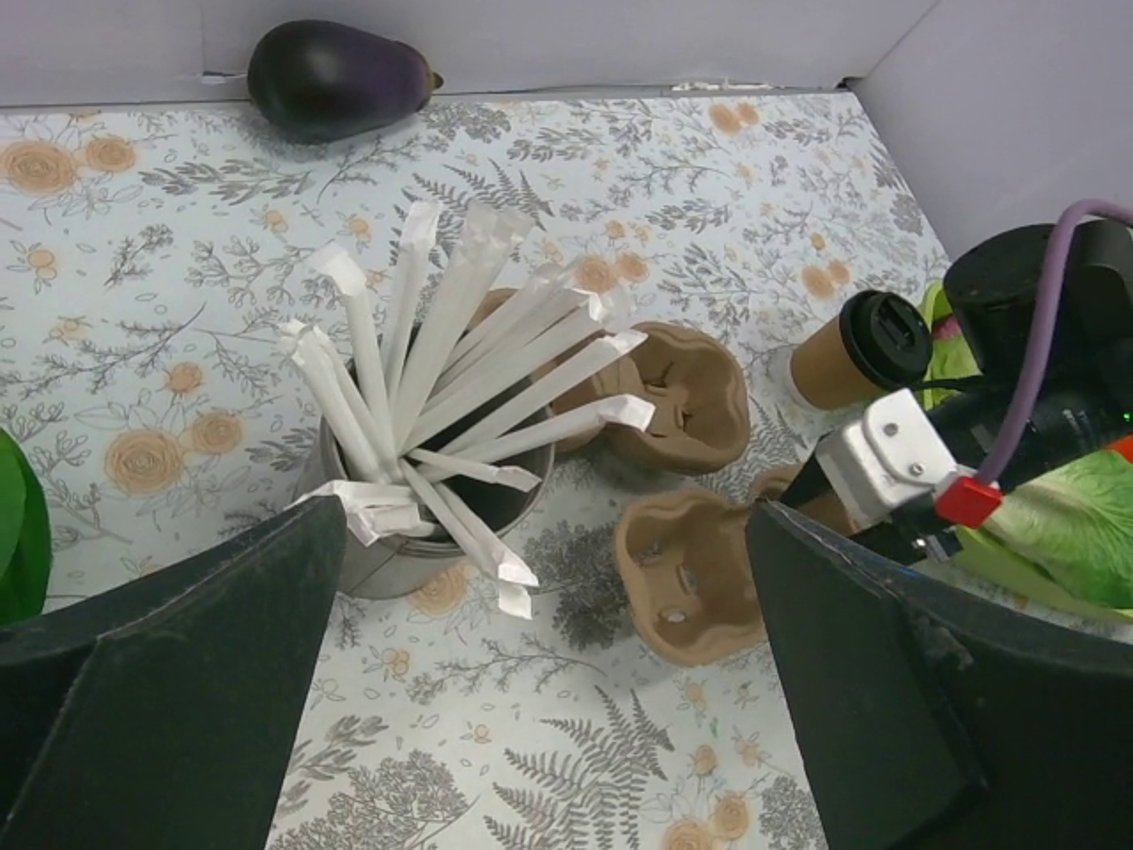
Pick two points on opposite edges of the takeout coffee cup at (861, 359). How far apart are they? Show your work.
Actual size ≈ 11.5 cm
Endpoints: (810, 406), (917, 310)
Apparent size = √((917 − 810)² + (406 − 310)²) = 144 px
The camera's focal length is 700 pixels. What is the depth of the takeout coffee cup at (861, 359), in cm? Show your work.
Depth = focal length × actual size ÷ apparent size = 700 × 11.5 ÷ 144 = 55.9 cm
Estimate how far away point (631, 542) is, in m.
0.436
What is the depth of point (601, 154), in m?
0.636
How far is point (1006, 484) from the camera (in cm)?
35.3
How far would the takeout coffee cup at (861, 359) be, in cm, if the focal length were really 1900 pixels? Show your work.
Depth = focal length × actual size ÷ apparent size = 1900 × 11.5 ÷ 144 = 151.7 cm
